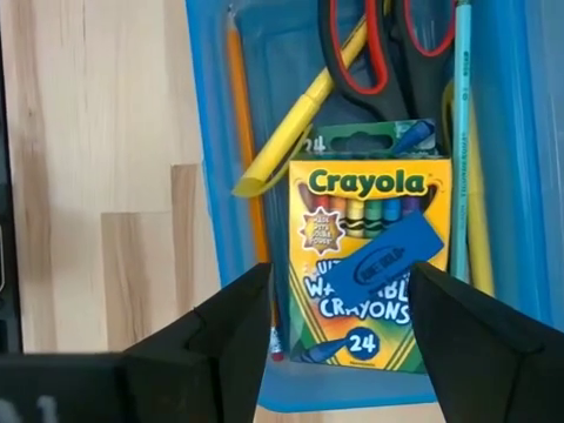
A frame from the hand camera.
- aim check on the crayon box at (367, 187), tolerance 0.73 centimeters
1. Yes 2. No
- 2.
- aim check on the blue eraser at (389, 261), tolerance 1 centimeter
1. No 2. Yes
- 1.
- aim check on the teal pencil at (463, 118), tolerance 3 centimeters
1. No 2. Yes
- 1.
